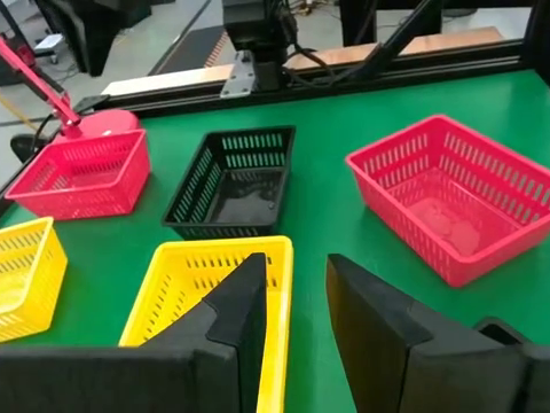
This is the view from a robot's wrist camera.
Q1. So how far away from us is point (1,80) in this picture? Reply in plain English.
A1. The distance from the camera to point (1,80) is 3.642 m.

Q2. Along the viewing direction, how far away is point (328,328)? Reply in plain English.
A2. Point (328,328) appears at a camera distance of 0.304 m.

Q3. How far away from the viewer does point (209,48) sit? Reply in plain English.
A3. Along the camera's viewing axis, point (209,48) is 3.294 m out.

